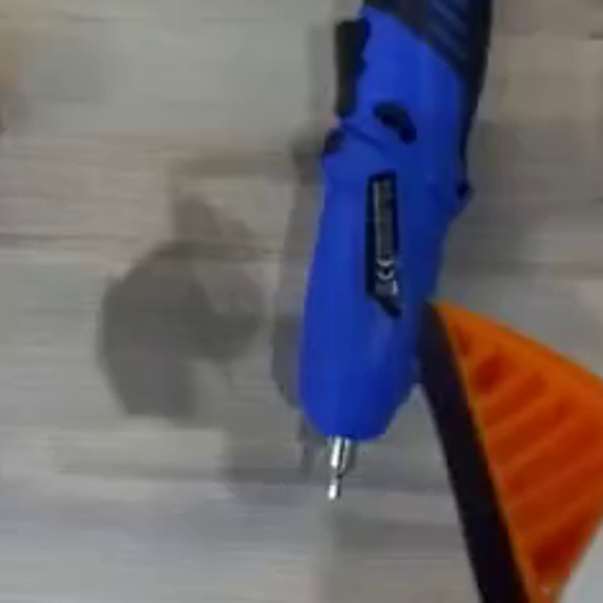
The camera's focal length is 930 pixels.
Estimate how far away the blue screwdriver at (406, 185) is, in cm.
33.4
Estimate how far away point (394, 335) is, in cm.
32.5
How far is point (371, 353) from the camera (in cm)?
32.6
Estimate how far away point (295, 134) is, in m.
0.36
